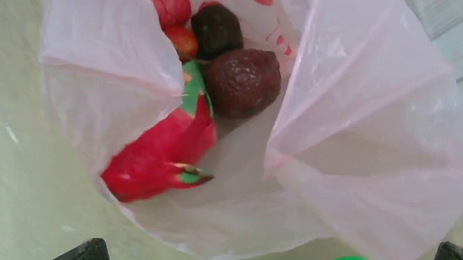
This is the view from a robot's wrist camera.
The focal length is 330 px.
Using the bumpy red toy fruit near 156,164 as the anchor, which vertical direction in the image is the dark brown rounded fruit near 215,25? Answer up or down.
Up

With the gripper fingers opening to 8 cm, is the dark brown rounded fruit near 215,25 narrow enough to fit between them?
Yes

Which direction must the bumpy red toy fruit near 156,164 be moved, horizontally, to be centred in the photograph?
Right

